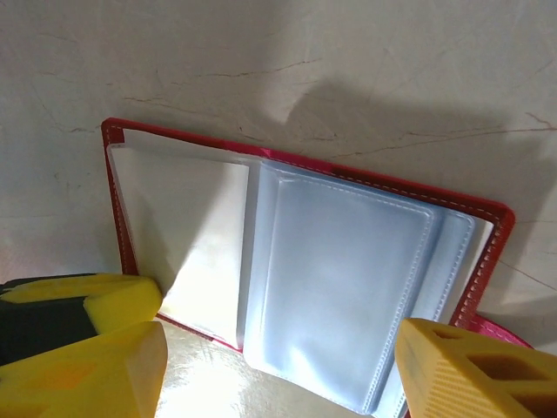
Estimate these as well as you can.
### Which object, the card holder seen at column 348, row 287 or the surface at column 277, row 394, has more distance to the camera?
I think the surface at column 277, row 394.

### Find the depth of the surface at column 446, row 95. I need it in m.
Estimated at 0.102 m.

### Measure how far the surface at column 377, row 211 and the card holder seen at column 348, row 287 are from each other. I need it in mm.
Estimated: 31 mm.

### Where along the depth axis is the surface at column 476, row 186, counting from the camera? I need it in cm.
10.7 cm, roughly.

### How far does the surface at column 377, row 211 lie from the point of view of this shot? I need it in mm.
Approximately 111 mm.

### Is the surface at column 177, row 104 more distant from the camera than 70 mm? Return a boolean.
True

